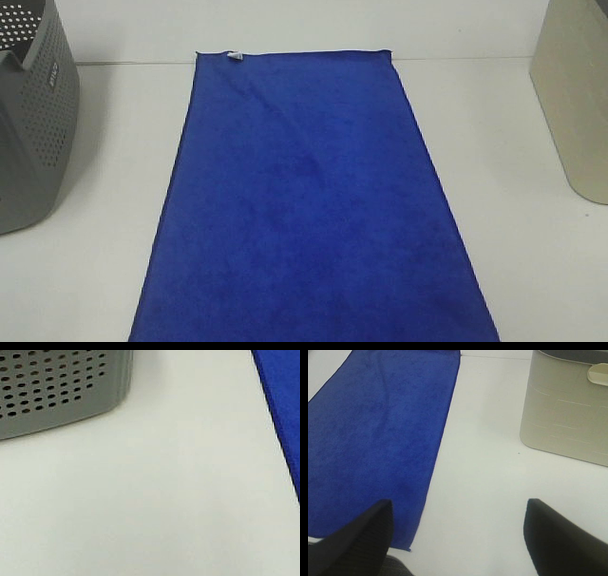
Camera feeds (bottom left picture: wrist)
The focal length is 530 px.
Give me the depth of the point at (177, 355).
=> The point at (177, 355) lies at roughly 511 mm from the camera.
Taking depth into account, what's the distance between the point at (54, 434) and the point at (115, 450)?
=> The point at (54, 434) and the point at (115, 450) sit about 53 mm from each other.
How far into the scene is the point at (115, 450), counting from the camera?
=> The camera sees the point at (115, 450) at a depth of 443 mm.
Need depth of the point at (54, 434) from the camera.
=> The depth of the point at (54, 434) is 448 mm.
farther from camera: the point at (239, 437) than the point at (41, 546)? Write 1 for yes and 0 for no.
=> 1
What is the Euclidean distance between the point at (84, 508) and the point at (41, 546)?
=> From the point at (84, 508) to the point at (41, 546) it is 42 mm.
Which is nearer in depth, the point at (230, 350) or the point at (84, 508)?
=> Of the point at (230, 350) and the point at (84, 508), nearest the camera position is the point at (84, 508).
